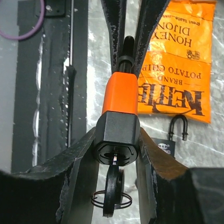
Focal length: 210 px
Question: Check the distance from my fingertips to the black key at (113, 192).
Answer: 0.06 m

